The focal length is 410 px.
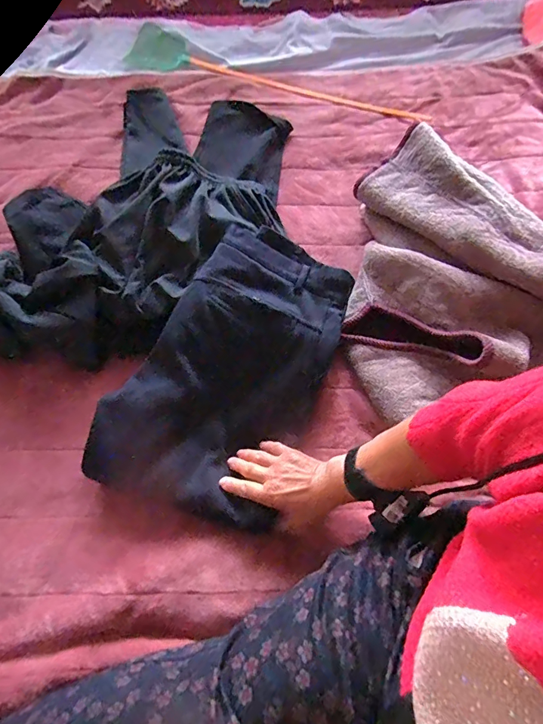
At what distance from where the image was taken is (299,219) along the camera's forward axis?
81.5cm

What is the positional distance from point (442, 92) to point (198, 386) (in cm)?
88.6

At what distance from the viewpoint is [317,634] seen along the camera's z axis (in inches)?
16.50

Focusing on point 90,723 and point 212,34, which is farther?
point 212,34

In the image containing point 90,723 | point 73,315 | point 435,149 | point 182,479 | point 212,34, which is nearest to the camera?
point 90,723

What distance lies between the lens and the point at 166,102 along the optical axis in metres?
0.903

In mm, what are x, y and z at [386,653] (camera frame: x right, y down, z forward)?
(111, 282, 396)

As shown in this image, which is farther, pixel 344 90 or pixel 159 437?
pixel 344 90

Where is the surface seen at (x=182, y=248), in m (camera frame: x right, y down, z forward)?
(-0.150, -0.193, 0.695)

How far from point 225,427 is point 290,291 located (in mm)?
241

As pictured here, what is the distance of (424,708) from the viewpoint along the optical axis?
299 millimetres

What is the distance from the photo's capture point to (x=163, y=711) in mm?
405

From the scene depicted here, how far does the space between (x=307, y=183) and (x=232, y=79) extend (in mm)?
366

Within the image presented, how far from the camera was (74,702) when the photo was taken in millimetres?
456

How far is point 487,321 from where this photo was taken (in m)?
0.642

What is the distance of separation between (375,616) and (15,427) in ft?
1.918

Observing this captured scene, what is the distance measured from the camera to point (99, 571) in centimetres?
55.3

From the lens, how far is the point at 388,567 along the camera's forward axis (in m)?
0.440

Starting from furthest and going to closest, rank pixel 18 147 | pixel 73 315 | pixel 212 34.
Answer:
pixel 212 34
pixel 18 147
pixel 73 315

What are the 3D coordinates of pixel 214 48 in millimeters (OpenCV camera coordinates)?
(-138, -759, 988)

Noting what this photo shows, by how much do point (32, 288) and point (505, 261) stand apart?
748 millimetres

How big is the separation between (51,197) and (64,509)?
0.592 meters

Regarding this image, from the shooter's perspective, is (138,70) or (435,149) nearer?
(435,149)
